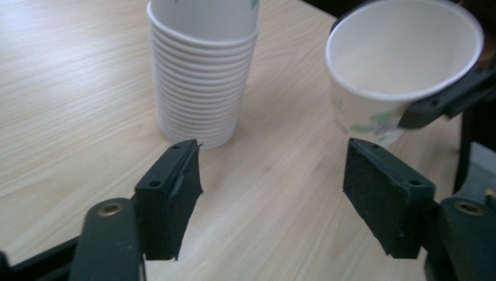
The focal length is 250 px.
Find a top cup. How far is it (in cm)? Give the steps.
Location: (205, 20)
Endpoints: (157, 20), (256, 20)
Size in pixels = 256 − 157 = 99 px
Physical size ≈ 5.9 cm
Depth = focal length × physical size ÷ size in pixels = 250 × 5.9 ÷ 99 = 14.9 cm
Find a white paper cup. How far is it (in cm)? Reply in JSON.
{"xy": [404, 48], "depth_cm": 15.9}
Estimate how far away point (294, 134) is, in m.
0.258
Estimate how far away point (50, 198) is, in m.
0.169
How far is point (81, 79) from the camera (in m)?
0.246
